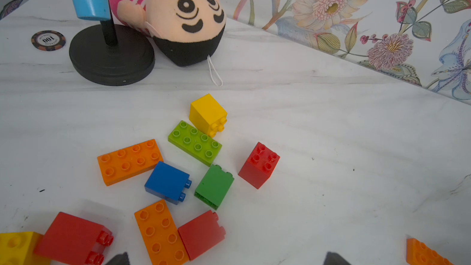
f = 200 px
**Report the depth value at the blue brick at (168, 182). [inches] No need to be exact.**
9 inches or so.

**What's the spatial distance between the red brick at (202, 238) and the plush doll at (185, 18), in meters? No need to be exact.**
About 0.25 meters apart.

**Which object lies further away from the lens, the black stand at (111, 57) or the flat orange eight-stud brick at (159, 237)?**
It's the black stand.

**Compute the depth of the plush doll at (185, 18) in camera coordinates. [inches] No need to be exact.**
It's 10 inches away.

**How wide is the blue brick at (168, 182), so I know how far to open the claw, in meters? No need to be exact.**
Looks like 0.04 meters.

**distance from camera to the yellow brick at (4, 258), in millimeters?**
Roughly 144 millimeters from the viewpoint.

